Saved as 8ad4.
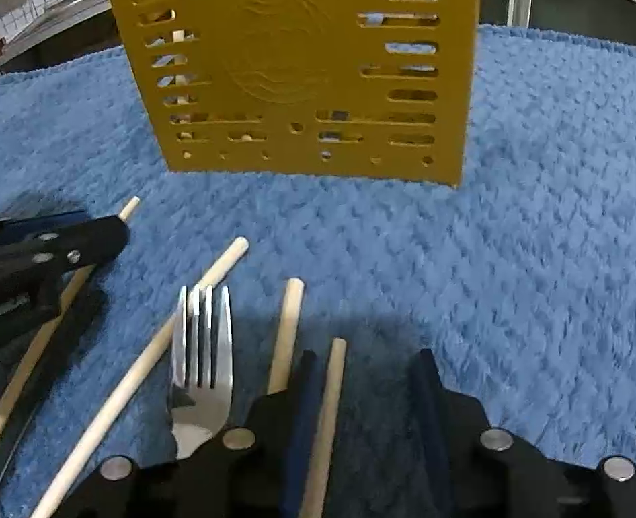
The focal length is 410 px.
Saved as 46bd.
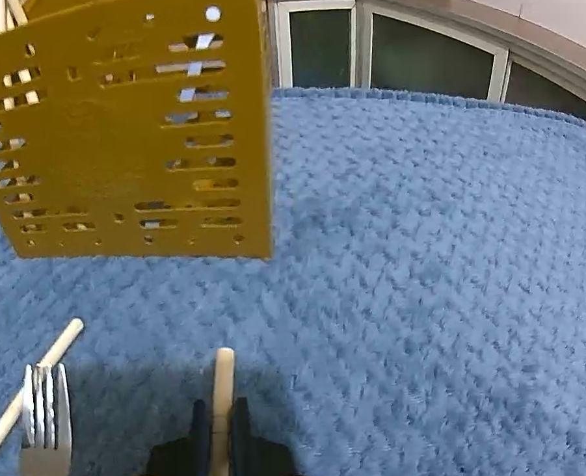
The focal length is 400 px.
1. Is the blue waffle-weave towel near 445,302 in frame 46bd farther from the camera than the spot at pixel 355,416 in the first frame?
yes
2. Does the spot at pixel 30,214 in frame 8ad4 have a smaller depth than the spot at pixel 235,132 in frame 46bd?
no
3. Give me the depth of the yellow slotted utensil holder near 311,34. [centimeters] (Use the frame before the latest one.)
approximately 13.9 centimeters
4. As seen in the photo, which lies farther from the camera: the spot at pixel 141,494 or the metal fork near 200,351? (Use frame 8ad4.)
the metal fork near 200,351
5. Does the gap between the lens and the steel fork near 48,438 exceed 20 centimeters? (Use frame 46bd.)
no
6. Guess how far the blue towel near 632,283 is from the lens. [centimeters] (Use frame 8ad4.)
approximately 13.0 centimeters
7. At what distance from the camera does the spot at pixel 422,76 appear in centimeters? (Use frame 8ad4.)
approximately 14.3 centimeters
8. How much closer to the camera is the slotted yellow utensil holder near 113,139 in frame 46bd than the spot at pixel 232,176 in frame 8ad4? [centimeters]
4.6 centimeters
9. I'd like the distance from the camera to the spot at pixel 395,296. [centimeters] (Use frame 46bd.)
approximately 18.2 centimeters
